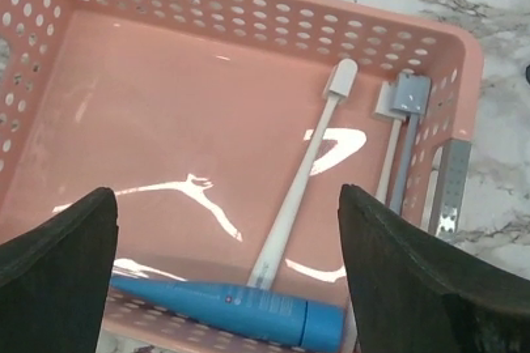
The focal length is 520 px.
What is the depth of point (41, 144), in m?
0.37
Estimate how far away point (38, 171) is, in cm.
36.7
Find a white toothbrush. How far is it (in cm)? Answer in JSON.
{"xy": [343, 73], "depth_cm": 33.9}
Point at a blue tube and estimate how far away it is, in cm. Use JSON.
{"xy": [253, 313], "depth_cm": 30.1}
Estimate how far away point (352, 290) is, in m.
0.13
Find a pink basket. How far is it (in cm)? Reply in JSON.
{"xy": [162, 84], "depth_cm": 37.7}
